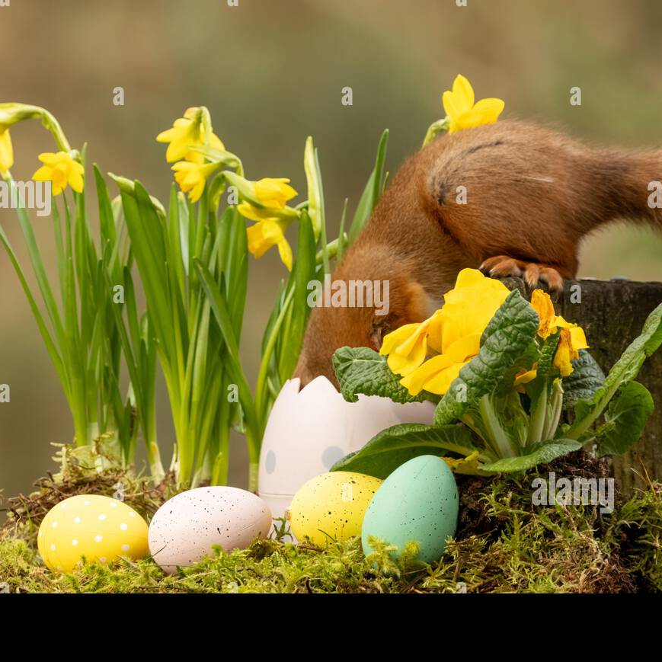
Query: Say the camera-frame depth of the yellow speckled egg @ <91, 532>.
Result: The camera is 81.2 cm from the yellow speckled egg @ <91, 532>.
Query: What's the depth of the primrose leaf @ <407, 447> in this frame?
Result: Around 77.7 cm.
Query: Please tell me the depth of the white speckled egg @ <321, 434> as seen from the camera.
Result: I'd estimate 88.5 cm.
